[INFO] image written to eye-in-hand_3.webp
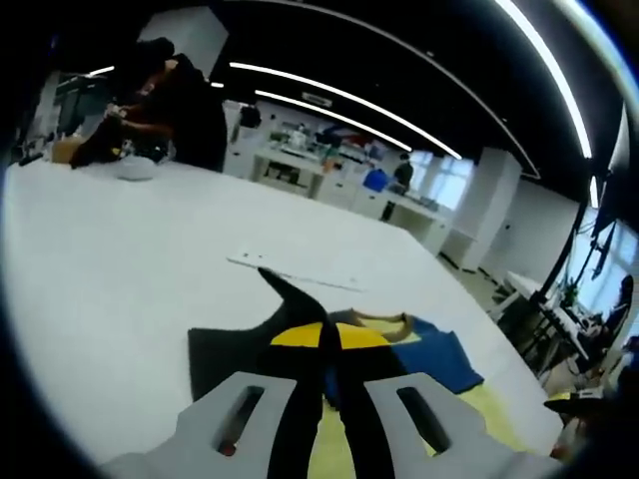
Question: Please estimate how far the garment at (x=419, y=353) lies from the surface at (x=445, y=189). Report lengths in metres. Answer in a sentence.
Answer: distance from the garment at (x=419, y=353) to the surface at (x=445, y=189) is roughly 5.08 m

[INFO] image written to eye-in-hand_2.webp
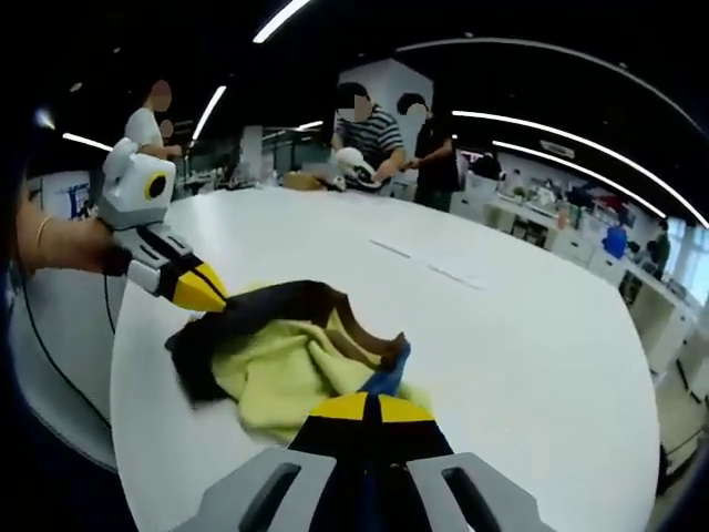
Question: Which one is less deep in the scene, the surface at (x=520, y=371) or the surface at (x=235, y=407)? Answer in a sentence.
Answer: Between the surface at (x=235, y=407) and the surface at (x=520, y=371), the nearer to the camera turns out to be the surface at (x=235, y=407).

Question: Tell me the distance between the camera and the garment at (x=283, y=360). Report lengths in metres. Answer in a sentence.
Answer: The distance from the camera to the garment at (x=283, y=360) is 0.20 m.

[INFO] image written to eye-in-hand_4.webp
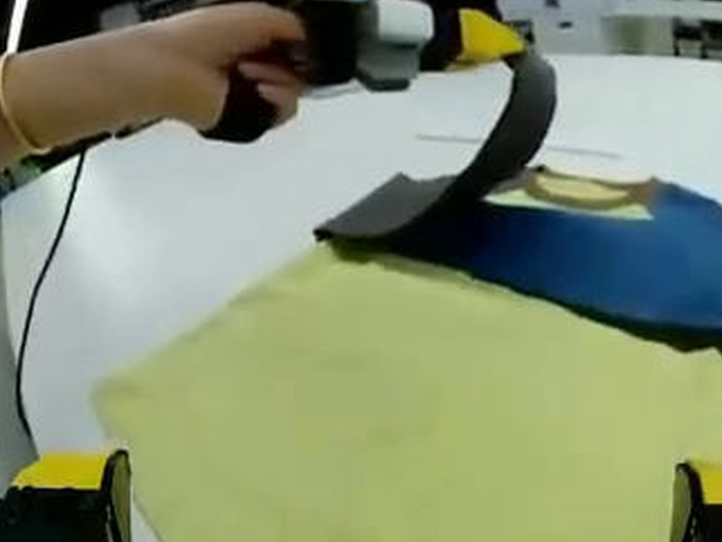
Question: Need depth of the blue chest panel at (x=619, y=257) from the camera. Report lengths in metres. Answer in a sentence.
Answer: The photo places the blue chest panel at (x=619, y=257) at a depth of 0.30 m.

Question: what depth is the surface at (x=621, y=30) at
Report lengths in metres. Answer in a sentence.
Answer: The surface at (x=621, y=30) lies at roughly 1.99 m from the camera.

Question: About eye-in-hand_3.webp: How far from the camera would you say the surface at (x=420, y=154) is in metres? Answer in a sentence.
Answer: The z-distance from the camera to the surface at (x=420, y=154) is 5.28 m.

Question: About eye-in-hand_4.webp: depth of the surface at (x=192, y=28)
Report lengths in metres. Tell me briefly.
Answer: The surface at (x=192, y=28) sits 0.21 m from the camera.

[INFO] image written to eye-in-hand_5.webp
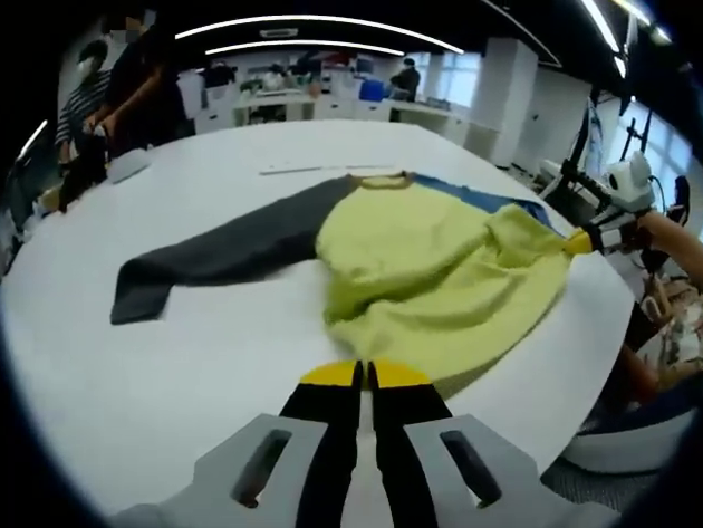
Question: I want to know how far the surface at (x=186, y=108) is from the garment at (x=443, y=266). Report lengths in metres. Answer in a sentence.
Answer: From the surface at (x=186, y=108) to the garment at (x=443, y=266) it is 2.56 m.

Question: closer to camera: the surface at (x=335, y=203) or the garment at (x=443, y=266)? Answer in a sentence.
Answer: Measured from the camera, the closer of the surface at (x=335, y=203) and the garment at (x=443, y=266) is the garment at (x=443, y=266).

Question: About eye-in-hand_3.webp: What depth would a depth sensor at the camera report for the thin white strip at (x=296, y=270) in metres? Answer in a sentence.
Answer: The photo places the thin white strip at (x=296, y=270) at a depth of 0.41 m.

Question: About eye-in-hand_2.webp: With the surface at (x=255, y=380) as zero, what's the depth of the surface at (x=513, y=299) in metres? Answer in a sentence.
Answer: The range offset of the surface at (x=513, y=299) beyond the surface at (x=255, y=380) is 0.18 m.

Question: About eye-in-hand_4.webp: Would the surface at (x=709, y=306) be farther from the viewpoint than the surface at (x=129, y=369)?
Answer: No

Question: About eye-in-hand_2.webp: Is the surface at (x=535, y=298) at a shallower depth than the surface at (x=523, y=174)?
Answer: Yes

